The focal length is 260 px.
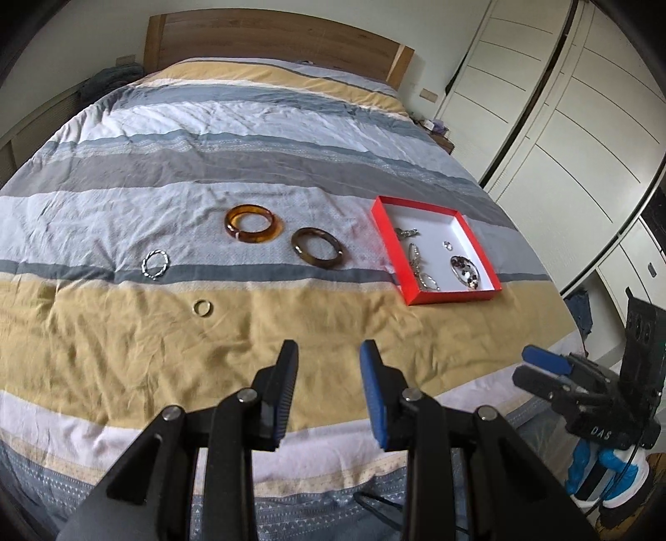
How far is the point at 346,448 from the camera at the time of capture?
0.208 metres

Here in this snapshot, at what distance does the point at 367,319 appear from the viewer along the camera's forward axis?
314 mm

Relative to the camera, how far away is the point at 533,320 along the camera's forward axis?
0.424 m

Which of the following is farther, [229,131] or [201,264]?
[229,131]

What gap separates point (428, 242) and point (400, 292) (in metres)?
0.152

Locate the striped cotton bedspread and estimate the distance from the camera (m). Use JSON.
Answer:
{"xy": [124, 357], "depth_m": 0.191}

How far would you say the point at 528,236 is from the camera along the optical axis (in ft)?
3.814

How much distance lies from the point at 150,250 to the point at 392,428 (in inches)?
13.32

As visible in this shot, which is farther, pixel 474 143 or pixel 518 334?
pixel 474 143

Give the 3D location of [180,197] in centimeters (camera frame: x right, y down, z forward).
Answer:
(-23.7, -13.2, 33.9)

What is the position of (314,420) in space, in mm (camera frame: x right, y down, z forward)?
(-14, 135, 221)

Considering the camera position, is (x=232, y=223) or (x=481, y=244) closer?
(x=232, y=223)

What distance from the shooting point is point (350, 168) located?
0.556m

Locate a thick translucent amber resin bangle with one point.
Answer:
[254,224]

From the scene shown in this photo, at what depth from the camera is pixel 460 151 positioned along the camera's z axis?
1.604 metres

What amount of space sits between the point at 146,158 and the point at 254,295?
41.7 centimetres

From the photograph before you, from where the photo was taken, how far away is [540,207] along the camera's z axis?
3.438 feet

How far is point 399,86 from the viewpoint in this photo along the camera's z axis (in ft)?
4.997

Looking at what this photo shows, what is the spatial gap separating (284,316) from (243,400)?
0.681 feet

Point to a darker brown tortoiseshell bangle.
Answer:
(318, 248)

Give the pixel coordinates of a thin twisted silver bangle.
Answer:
[155,264]

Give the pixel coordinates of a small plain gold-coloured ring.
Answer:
(203, 308)
